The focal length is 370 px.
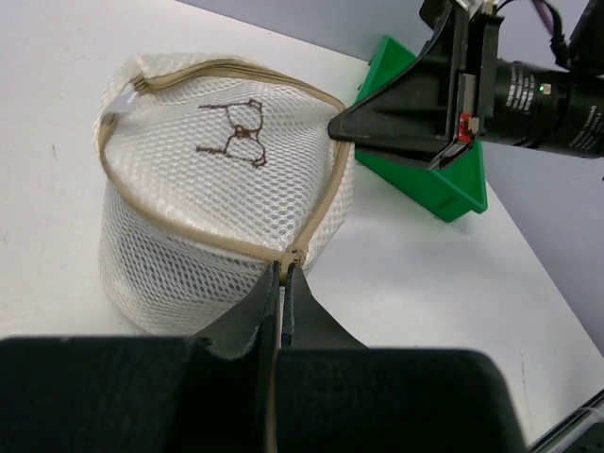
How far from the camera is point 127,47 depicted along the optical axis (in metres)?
0.443

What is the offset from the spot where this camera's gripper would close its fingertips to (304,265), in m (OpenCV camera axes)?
(0.008, -0.001, 0.016)

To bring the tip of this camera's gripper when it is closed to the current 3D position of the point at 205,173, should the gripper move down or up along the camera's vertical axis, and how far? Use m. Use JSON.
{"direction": "up", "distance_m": 0.046}

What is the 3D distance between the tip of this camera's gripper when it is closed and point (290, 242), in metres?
0.025

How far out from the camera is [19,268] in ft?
0.862

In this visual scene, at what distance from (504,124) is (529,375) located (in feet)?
1.236

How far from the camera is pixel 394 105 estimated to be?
0.257m

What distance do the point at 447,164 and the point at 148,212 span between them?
21.8 centimetres

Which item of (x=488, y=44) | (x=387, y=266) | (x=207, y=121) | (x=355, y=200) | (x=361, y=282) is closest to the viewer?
(x=207, y=121)

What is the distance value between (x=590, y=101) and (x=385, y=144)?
140 mm

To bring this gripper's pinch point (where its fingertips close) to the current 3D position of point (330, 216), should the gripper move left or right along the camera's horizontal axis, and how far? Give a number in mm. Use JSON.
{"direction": "right", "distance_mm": 21}

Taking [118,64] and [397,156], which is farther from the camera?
[118,64]

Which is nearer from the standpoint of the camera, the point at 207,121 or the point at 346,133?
the point at 207,121

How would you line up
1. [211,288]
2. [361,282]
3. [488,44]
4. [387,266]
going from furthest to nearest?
[387,266]
[361,282]
[488,44]
[211,288]

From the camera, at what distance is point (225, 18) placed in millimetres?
590

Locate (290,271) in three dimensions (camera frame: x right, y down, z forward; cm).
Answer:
(-0.4, 1.6, 13.6)

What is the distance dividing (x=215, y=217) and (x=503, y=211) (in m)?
0.681

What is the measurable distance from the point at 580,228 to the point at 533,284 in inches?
5.92

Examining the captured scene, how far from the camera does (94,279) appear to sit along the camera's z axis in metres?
0.283

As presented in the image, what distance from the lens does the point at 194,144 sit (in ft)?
0.641

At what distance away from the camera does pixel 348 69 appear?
0.705 metres

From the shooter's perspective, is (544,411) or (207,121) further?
(544,411)

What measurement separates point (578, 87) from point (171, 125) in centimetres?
26.7

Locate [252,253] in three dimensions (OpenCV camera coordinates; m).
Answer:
(-0.021, 0.011, 0.162)

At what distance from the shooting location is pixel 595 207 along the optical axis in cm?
63.1

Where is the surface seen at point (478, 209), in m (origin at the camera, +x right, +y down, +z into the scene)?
(0.257, -0.027, 0.529)

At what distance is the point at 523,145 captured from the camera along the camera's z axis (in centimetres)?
27.3
